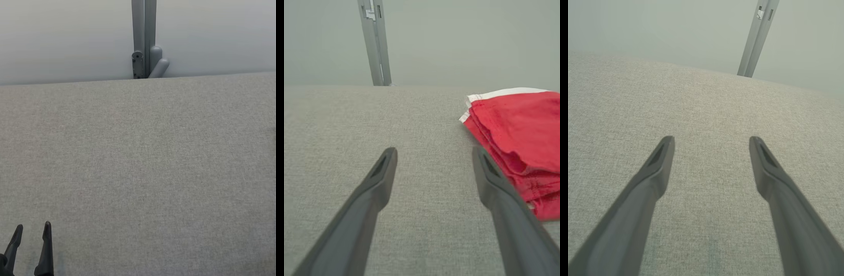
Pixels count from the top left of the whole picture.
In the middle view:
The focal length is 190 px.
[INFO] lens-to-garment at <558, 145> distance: 188mm
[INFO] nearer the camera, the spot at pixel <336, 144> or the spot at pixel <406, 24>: the spot at pixel <336, 144>
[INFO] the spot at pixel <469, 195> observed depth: 197mm
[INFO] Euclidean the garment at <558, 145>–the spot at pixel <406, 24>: 570mm
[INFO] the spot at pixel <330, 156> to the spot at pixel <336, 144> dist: 22mm
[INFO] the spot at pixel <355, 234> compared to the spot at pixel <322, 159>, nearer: the spot at pixel <355, 234>
